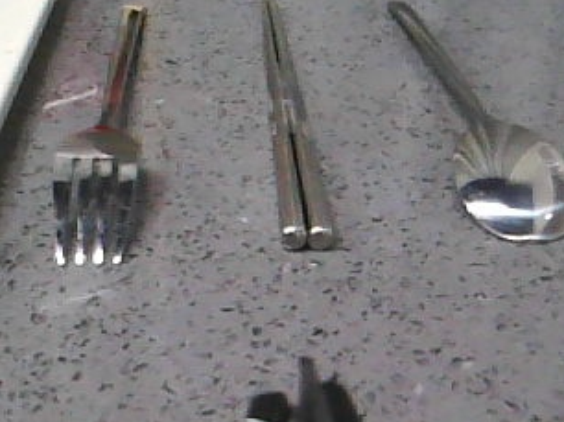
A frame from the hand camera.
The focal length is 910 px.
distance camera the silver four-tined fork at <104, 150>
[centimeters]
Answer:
25.8 cm.
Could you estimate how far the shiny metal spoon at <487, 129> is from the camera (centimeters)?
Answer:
29.0 cm.
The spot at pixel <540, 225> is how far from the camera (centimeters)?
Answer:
25.7 cm.
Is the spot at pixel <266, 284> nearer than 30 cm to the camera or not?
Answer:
Yes.
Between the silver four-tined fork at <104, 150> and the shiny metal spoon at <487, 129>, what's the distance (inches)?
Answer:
4.8 in.
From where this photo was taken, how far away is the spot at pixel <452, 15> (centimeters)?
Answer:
40.1 cm.
